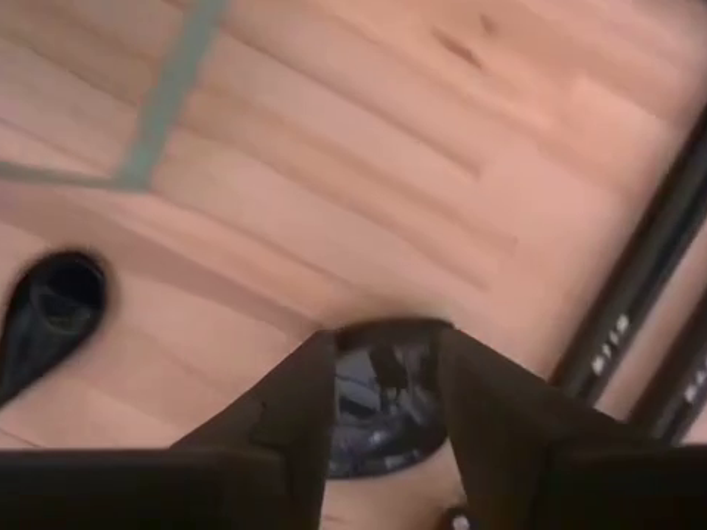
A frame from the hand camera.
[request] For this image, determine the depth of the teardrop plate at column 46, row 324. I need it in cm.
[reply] That's 24.6 cm.
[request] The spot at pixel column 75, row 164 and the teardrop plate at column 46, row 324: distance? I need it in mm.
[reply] Around 86 mm, point to point.
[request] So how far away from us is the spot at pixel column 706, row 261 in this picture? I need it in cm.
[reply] Depth: 26.3 cm.
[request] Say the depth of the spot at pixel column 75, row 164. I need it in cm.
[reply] Around 24.9 cm.
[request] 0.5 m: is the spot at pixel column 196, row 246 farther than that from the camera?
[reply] nope
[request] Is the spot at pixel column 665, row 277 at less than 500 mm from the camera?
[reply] yep
